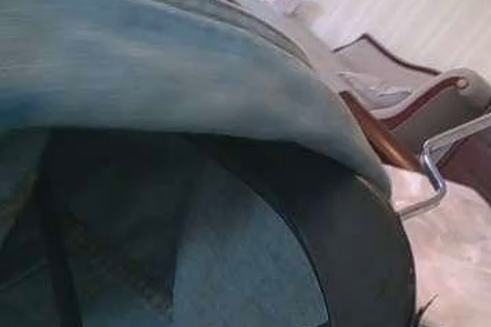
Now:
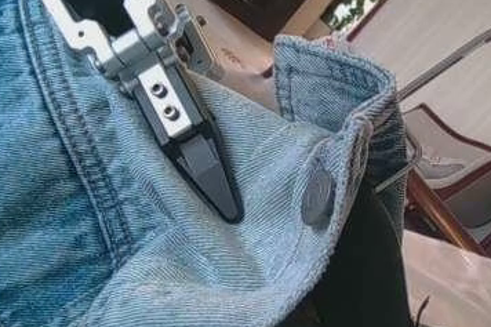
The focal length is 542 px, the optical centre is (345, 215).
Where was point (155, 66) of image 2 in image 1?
hidden
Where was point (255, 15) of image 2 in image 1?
out of view
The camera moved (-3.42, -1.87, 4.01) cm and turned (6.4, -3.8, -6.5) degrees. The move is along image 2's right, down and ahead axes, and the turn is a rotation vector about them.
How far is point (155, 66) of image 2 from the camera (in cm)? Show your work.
In image 1: hidden, so can't triangulate
Depth by eye: about 18.5 cm
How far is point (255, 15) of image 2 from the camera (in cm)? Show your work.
In image 1: out of view, so can't triangulate
Depth by eye: about 473.6 cm
